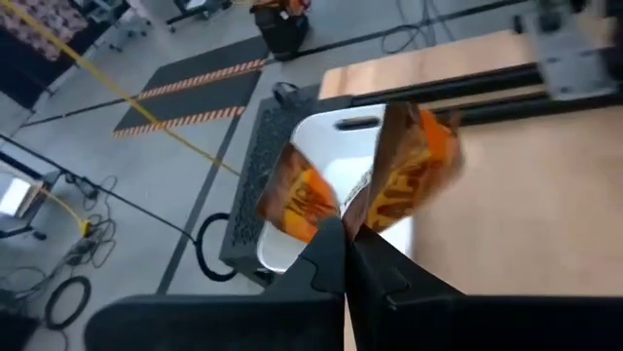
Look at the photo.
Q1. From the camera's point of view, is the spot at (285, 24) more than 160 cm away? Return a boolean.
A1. true

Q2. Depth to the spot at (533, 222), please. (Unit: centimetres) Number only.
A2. 29.4

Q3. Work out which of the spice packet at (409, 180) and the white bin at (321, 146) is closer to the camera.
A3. spice packet

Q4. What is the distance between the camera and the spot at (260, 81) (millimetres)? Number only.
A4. 2292

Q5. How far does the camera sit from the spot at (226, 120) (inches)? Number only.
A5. 85.1

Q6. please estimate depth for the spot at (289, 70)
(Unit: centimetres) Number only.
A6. 222.0

